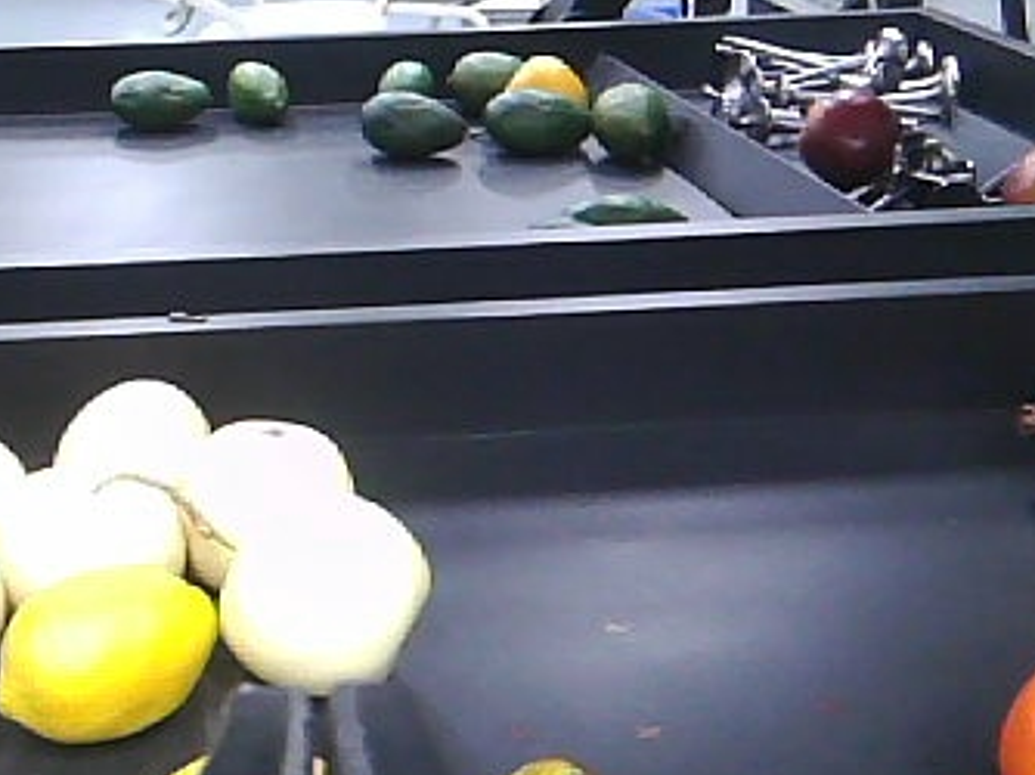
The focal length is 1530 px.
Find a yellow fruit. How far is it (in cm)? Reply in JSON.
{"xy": [103, 652], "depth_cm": 57.4}
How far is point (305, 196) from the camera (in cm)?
128.6
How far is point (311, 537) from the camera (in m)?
0.603
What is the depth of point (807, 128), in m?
1.252
